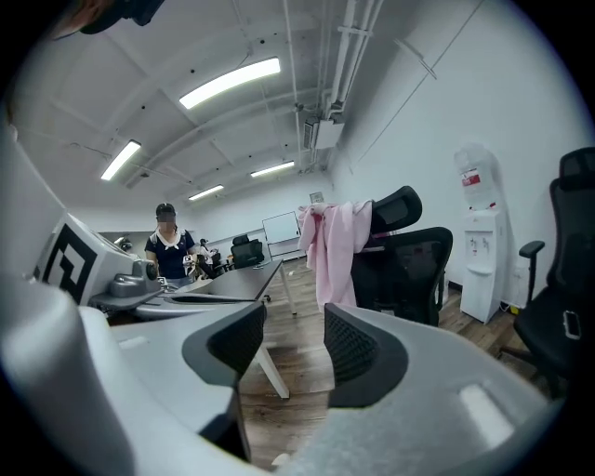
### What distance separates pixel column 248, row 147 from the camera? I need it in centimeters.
about 309 centimetres

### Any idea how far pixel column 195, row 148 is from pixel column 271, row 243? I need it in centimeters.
about 342 centimetres

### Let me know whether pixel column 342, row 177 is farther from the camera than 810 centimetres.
no

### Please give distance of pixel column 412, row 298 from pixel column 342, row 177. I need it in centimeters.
about 367 centimetres

